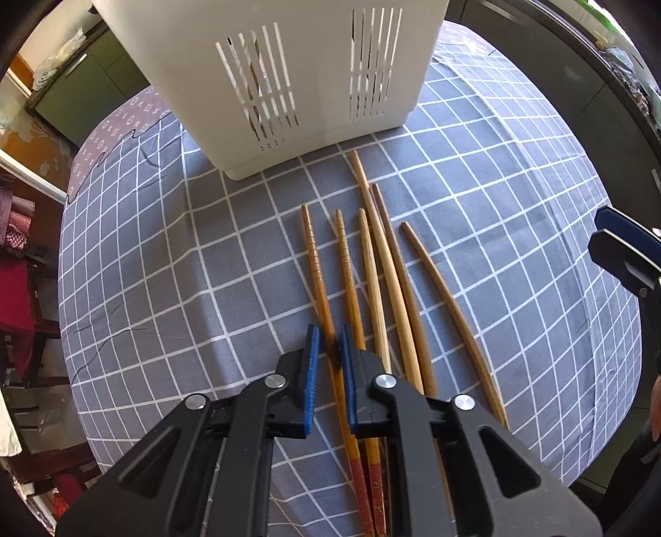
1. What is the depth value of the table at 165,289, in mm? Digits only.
139
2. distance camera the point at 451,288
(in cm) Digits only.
13.1
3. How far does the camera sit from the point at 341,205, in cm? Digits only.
14.4
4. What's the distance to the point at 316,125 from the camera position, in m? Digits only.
0.126
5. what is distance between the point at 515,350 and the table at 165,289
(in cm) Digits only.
22.5
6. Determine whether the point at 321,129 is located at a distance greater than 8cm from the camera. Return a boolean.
true
